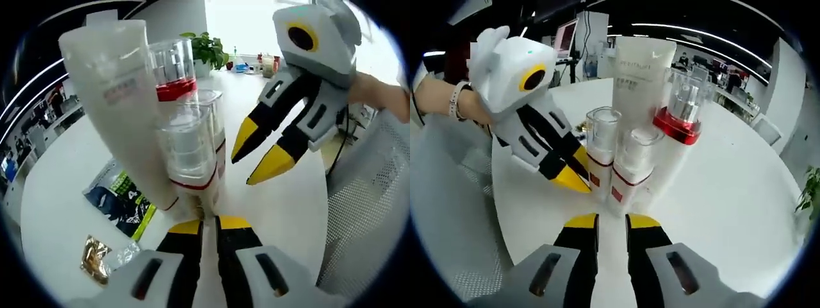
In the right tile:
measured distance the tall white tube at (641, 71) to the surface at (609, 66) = 3.787 m.
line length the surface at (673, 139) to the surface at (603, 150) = 0.056 m.
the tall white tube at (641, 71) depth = 0.094 m.
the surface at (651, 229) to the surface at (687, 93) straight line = 0.099 m.
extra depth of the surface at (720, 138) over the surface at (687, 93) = 0.261 m.
